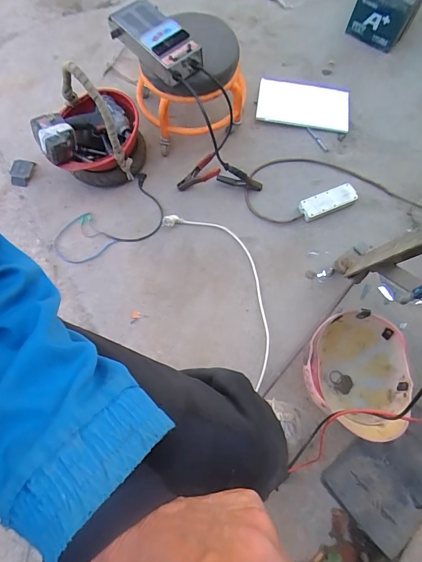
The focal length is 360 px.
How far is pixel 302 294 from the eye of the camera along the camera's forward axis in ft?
3.342

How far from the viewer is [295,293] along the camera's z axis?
102.2cm

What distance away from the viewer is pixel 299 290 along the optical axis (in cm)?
102.5

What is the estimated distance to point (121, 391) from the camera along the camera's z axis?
247 mm

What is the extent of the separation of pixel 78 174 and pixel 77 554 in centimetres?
111.1

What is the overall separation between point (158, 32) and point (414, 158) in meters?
0.921

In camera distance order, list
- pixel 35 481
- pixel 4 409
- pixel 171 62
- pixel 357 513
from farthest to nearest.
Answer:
pixel 171 62, pixel 357 513, pixel 4 409, pixel 35 481

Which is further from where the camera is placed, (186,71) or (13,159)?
(13,159)

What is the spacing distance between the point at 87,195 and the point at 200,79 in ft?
1.569

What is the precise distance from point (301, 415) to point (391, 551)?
0.336 meters

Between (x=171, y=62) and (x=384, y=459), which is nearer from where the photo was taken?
(x=384, y=459)

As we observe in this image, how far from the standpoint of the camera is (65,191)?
1.134 meters

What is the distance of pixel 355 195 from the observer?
113.0 cm

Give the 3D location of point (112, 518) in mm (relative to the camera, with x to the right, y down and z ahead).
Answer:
(-53, 129, 196)

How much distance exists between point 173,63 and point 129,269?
588 millimetres

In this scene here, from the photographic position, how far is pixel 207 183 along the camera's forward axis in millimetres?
1102

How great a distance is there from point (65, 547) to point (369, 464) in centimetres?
86.3

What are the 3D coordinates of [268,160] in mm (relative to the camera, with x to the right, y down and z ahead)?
(192, -401, 1201)

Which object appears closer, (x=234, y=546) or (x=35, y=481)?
(x=234, y=546)

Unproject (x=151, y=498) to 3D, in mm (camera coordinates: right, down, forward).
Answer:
(-35, 127, 210)

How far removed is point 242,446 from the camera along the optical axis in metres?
0.269

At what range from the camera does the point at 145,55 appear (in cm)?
100.0

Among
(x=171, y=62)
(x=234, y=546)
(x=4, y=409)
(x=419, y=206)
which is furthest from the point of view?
(x=419, y=206)
